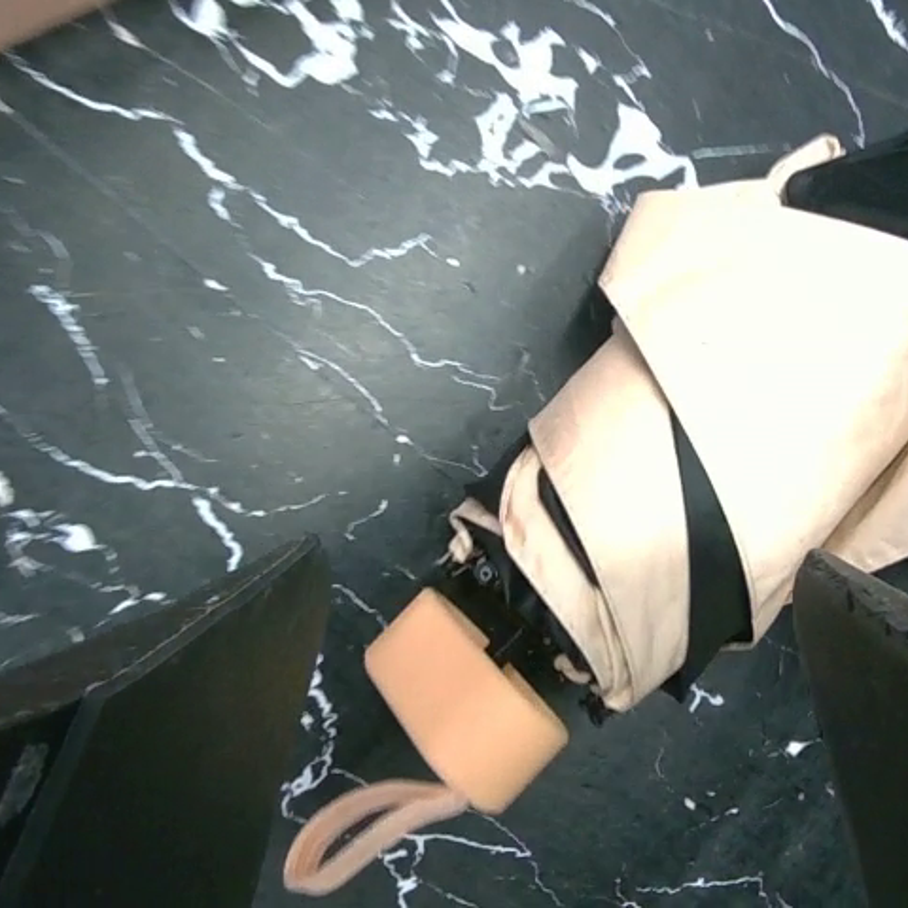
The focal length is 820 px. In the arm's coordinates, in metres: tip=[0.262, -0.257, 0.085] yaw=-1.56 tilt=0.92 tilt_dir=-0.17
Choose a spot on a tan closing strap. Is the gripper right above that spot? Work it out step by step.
Tan closing strap: at (405, 804)
Spot straight below the gripper: (540, 553)
Gap right in the picture ≈ -0.026 m
Gap up in the picture ≈ -0.058 m
Picture right, in the arm's axes = (cos(yaw), sin(yaw)) = (cos(-1.56), sin(-1.56)) = (0.011, -1.000)
Picture up, in the arm's axes = (-sin(yaw), cos(yaw)) = (1.000, 0.011)
Move = gap right × picture right + gap up × picture up = -0.026 × (0.011, -1.000) + (-0.058) × (1.000, 0.011) = (-0.058, 0.025) m
Target = tip + move = (0.262, -0.257) + (-0.058, 0.025) = (0.204, -0.232) m
Distance to move = √((-0.058)² + 0.025²) = 0.063 m
Lined up (within 0.02 m)? 0.063 ≥ 0.02, so no
